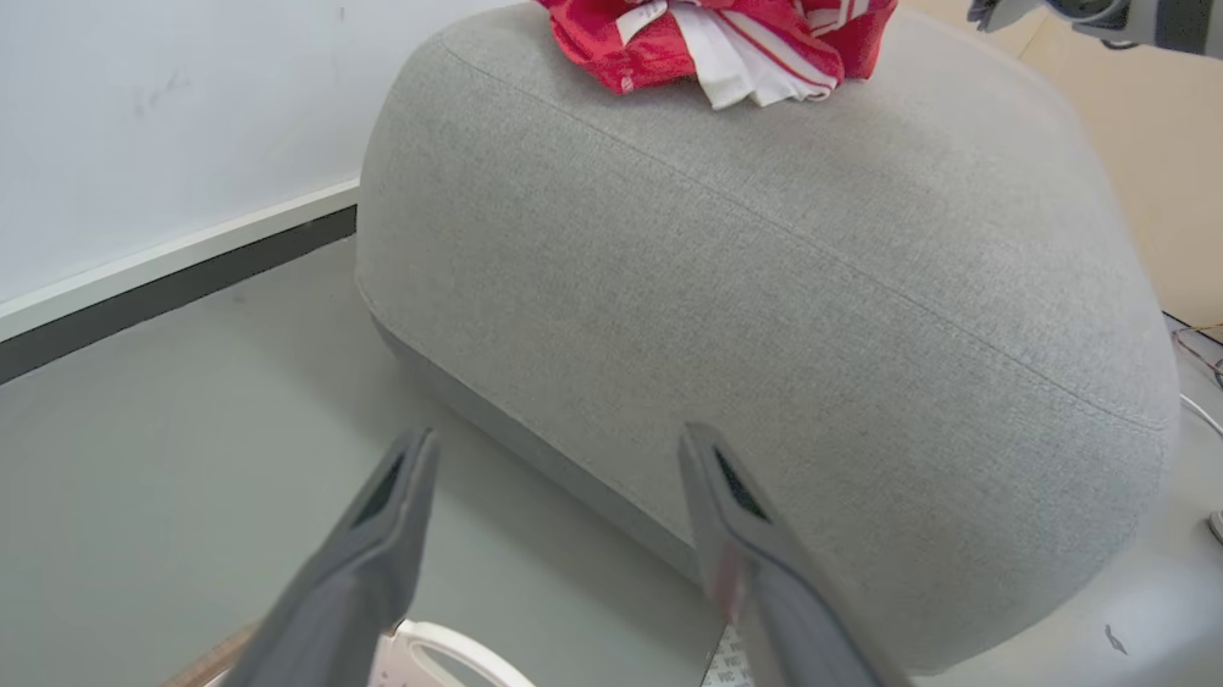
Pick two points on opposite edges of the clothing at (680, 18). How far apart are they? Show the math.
Real size ≈ 20.6 cm
Endpoints: (551, 18), (889, 18)
Apparent size = 889 - 551 = 338 px
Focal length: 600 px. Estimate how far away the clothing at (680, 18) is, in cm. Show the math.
Depth = focal length * real size / apparent size = 600 * 20.6 / 338 = 36.6 cm
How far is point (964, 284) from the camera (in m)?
0.308
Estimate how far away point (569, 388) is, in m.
0.414
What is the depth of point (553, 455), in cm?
47.2
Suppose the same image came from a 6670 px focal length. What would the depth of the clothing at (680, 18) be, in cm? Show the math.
Depth = focal length * real size / apparent size = 6670 * 20.6 / 338 = 406.5 cm
